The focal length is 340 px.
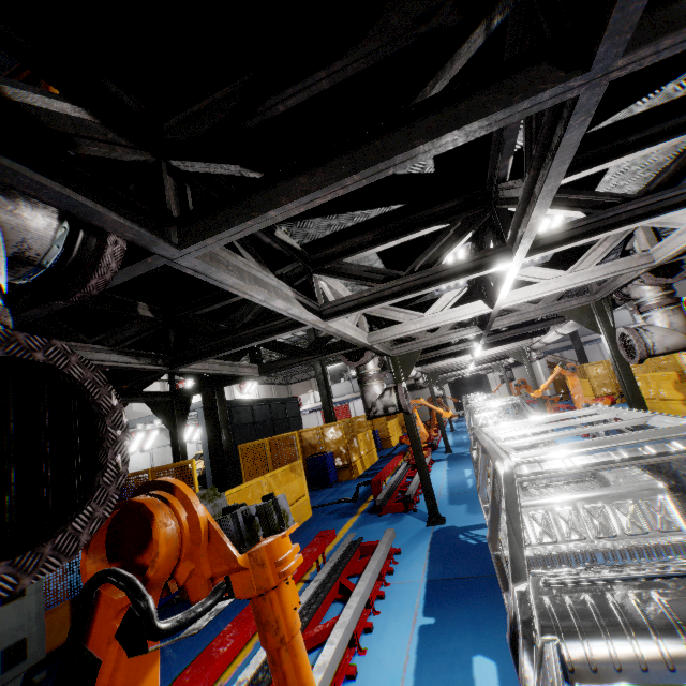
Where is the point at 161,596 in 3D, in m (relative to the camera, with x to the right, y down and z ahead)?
(-0.66, 0.92, 1.25)

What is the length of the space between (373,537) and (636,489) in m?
4.63

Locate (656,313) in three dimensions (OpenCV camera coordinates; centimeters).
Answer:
(466, -44, 510)

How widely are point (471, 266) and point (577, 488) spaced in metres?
3.05

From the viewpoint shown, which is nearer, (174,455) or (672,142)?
(672,142)

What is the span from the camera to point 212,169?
6.15 feet

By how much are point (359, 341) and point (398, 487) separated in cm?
614

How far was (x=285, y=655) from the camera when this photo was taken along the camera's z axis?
126 cm

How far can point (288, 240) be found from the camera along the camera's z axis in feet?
11.1

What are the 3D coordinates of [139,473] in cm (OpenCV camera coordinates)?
(-381, 244, 643)

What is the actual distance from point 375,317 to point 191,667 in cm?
550

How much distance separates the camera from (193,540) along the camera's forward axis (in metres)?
1.25

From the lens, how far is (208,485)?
15.2m

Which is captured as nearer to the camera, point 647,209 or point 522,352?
point 647,209

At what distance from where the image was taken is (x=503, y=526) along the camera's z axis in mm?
3779

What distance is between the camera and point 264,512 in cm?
142

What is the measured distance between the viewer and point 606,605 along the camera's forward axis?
158cm

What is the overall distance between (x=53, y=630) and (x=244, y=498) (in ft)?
10.6

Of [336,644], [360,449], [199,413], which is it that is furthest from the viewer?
[199,413]

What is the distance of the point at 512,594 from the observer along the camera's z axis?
1.79 metres

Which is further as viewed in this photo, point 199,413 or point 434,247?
point 199,413

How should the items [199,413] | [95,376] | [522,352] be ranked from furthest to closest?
[199,413] > [522,352] > [95,376]

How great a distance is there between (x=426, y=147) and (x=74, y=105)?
149cm
